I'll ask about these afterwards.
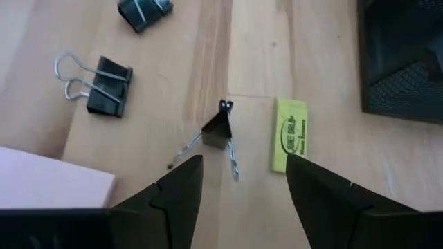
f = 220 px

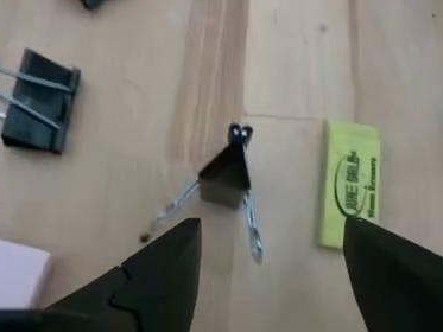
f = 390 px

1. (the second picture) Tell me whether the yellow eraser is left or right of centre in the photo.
Right
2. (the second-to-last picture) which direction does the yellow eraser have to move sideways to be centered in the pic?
Left
